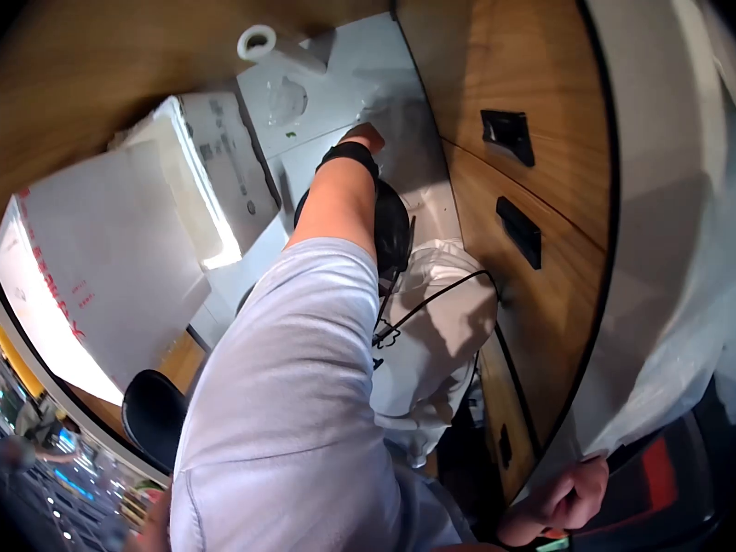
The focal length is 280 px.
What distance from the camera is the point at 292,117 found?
2.295ft

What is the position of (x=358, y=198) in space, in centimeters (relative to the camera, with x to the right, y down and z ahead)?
(-0.9, -7.8, 27.8)

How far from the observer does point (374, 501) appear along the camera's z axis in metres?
0.107

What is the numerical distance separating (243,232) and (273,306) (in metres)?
0.579

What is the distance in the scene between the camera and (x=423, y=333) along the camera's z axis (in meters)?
0.362

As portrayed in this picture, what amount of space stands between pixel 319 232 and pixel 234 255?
501mm

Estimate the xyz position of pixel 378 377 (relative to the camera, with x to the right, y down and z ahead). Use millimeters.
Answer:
(13, 127, 341)

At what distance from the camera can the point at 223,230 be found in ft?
2.005

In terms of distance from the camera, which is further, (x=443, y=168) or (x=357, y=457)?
(x=443, y=168)

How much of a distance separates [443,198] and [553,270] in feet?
2.184

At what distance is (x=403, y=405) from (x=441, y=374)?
2.75 inches

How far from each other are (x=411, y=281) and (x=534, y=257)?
0.281m

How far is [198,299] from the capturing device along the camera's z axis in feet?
1.999

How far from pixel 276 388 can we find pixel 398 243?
816 millimetres

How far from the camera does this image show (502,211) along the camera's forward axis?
331 millimetres

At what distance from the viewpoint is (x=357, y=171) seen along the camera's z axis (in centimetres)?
30.6

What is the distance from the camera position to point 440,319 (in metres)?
0.372

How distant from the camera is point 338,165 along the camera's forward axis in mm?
300

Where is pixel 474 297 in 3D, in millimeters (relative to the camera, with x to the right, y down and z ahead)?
(153, 32, 389)
